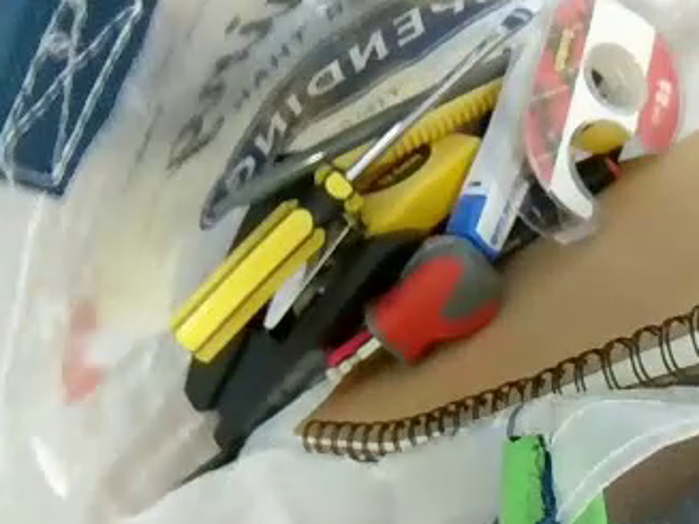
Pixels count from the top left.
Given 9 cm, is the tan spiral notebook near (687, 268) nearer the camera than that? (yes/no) no
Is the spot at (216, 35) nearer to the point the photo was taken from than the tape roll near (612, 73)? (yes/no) no
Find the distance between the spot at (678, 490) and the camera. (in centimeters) 37.3 cm
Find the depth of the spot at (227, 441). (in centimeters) 30.0 cm
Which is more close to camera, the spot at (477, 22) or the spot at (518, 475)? the spot at (518, 475)
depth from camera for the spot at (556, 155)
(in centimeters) 25.3 cm
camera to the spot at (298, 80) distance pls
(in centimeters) 32.6 cm
